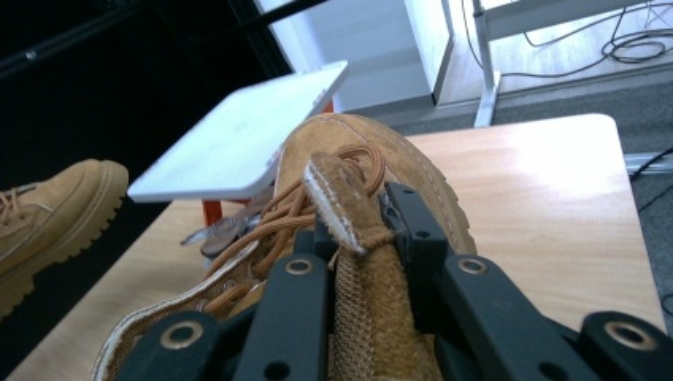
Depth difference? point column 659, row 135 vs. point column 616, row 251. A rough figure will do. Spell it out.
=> Eighty centimetres
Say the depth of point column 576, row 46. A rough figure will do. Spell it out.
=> One hundred sixty-nine centimetres
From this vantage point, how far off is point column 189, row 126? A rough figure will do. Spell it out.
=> One hundred fifty-six centimetres
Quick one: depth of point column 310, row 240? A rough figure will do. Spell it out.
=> Nine centimetres
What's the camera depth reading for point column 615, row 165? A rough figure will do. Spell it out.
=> Thirty-seven centimetres
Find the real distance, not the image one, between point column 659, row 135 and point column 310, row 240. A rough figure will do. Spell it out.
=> One hundred forty-eight centimetres
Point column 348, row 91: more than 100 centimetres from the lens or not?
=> Yes
